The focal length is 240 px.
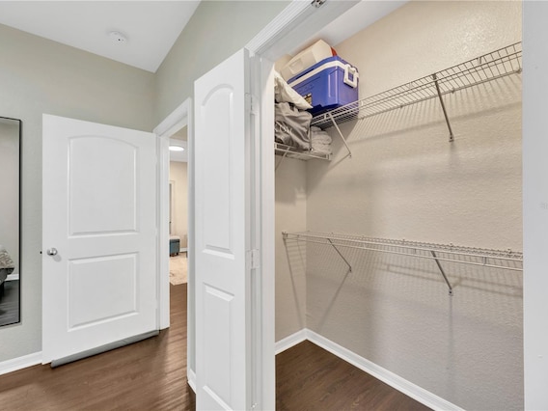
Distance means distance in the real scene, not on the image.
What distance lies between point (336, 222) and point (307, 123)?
33.4 inches

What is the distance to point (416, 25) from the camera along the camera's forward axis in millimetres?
1656

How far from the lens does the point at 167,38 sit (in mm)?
2032

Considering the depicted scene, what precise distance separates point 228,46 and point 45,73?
69.1 inches

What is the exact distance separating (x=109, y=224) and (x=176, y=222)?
468cm

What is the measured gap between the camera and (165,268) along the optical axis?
248cm

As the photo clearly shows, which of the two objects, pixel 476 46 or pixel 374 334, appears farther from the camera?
pixel 374 334

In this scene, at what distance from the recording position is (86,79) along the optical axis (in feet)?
7.11

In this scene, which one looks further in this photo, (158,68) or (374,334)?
(158,68)

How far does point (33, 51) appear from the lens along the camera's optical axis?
6.36 feet

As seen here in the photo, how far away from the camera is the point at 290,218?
2.21m

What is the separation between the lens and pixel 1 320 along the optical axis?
1.82 meters

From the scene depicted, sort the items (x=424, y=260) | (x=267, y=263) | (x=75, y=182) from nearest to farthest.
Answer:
(x=267, y=263) < (x=424, y=260) < (x=75, y=182)

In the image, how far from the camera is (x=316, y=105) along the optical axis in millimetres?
1842

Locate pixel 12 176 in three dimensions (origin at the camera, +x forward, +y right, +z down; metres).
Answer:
(1.87, -2.08, -0.23)

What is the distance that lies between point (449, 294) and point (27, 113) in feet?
11.0

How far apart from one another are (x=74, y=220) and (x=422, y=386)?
2863 millimetres

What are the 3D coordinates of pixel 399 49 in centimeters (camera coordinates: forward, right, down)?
(174, 88, -109)

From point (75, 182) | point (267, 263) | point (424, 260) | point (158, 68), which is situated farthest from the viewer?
point (158, 68)

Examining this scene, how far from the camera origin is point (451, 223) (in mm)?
1524

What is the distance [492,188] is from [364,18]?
146 centimetres

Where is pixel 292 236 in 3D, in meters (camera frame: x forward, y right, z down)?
(2.22, 0.17, 0.28)
